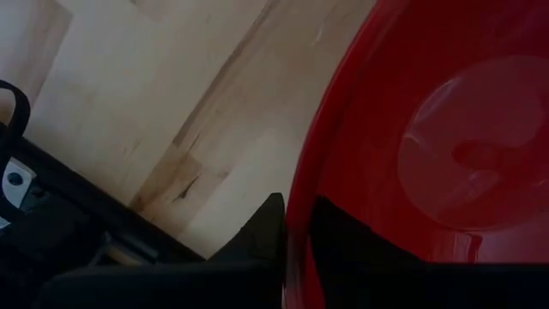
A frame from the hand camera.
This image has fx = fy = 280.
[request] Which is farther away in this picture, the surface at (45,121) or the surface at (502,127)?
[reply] The surface at (45,121)
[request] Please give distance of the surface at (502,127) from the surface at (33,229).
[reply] 10.0 inches
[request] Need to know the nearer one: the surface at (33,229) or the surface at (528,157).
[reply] The surface at (528,157)
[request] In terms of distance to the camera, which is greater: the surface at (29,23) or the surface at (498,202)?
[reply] The surface at (29,23)
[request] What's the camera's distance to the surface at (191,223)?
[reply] 8.6 inches
